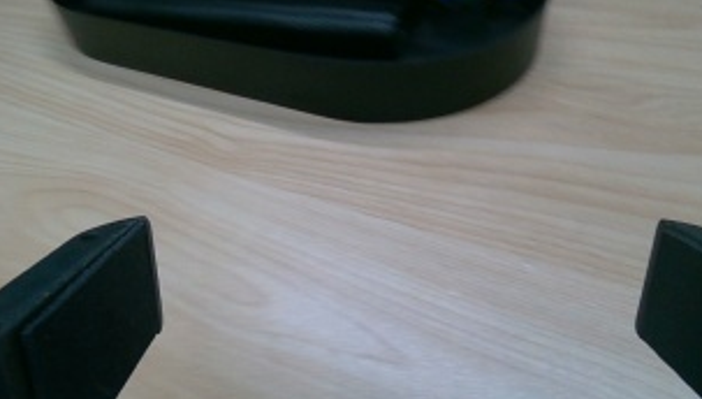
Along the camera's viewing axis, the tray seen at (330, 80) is 8.4 in out.
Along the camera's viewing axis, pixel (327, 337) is 6.0 in out.
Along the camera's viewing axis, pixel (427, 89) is 8.3 in out.
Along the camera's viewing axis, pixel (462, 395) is 5.4 in out.
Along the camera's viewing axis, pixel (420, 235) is 7.0 in out.
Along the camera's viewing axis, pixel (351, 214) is 7.4 in out.
